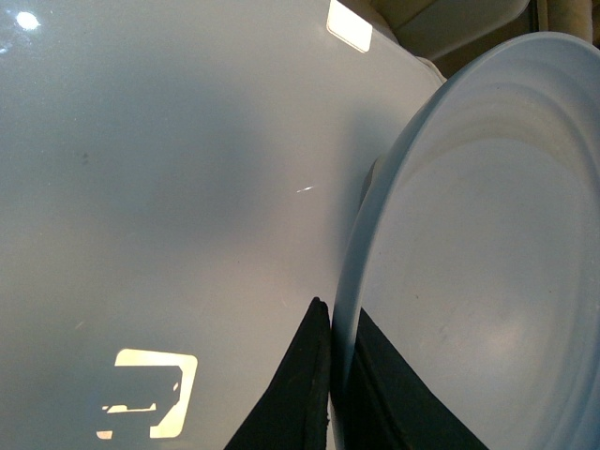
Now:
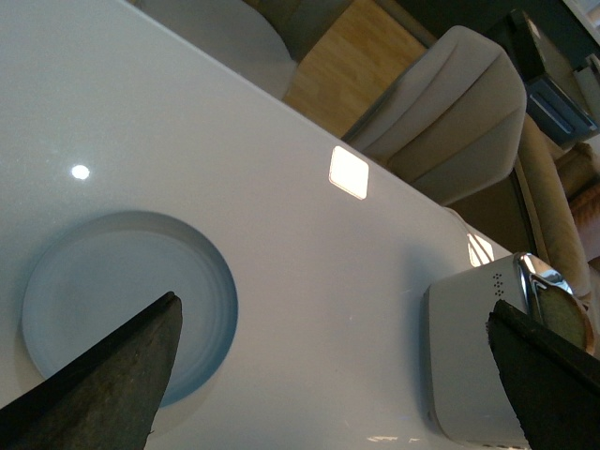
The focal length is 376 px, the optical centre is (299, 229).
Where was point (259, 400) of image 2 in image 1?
[119, 303]
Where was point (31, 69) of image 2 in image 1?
out of view
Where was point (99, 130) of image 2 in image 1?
out of view
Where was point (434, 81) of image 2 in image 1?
out of view
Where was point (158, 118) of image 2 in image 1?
out of view
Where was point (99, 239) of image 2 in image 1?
out of view
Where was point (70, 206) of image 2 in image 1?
out of view
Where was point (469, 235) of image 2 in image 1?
hidden
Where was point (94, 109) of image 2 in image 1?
out of view
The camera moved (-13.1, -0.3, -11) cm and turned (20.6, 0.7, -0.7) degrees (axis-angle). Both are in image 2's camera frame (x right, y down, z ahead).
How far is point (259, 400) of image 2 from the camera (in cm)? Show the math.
Same point in image 1: (119, 303)
Lens distortion: small
Corrected for the turn = (119, 303) rotated by (-20.6, -0.7, 0.7) degrees = (83, 460)
Disparity in x = 83 - 259 = -176 px
Pixels from centre = 83 - 299 = -216 px
Depth = (focal length * move right - pixels from centre * move ahead) / disparity = (376 * (-13.1) - (-216) * (-11)) / (-176) = (-4925.6 - 2376) / (-176) = -7301.6 / (-176) = 41.5 cm
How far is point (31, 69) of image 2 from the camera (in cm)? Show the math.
Same point in image 1: out of view, so can't triangulate
Estimated depth ~ 42.4 cm
